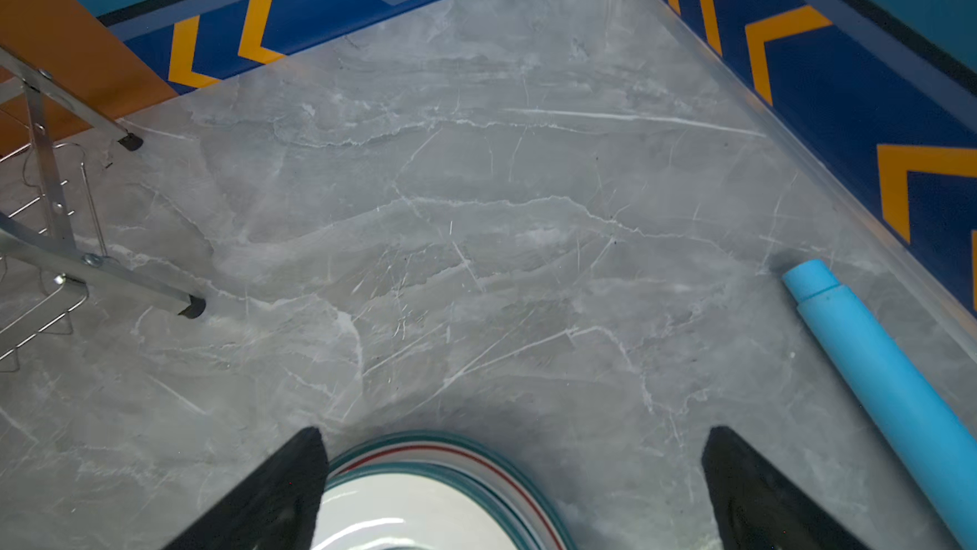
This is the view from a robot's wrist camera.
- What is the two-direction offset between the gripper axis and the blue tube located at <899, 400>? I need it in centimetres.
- 20.5 centimetres to the right / 7.8 centimetres down
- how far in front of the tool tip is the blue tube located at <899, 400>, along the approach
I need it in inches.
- approximately 3.0 inches
